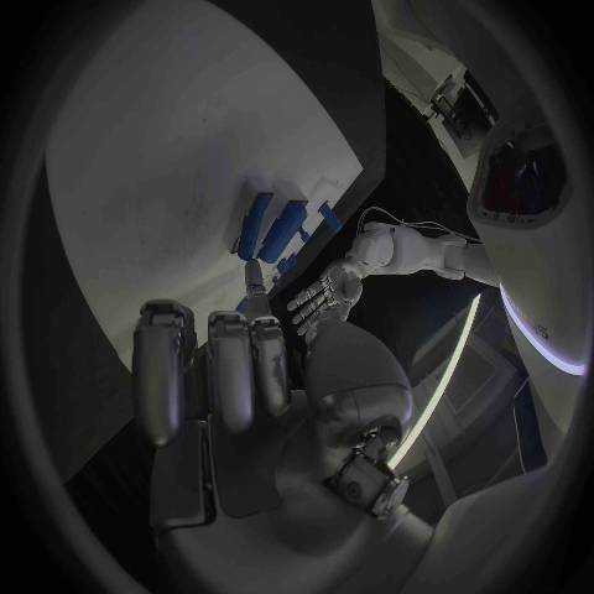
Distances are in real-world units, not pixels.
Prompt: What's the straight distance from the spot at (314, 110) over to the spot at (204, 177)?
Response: 9 cm

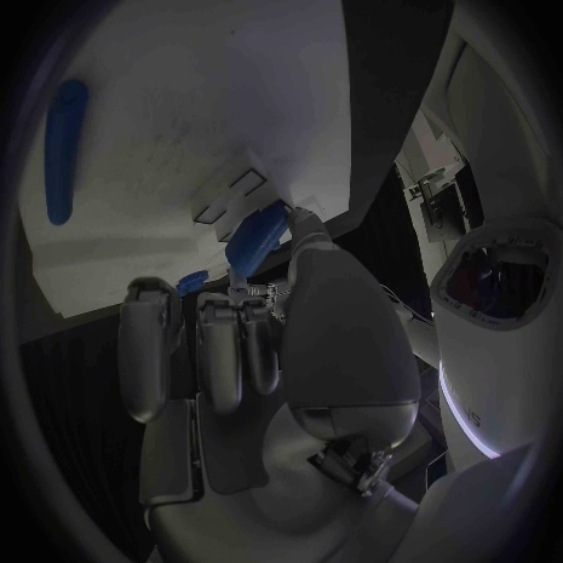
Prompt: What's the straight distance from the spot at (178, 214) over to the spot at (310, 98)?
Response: 11 cm

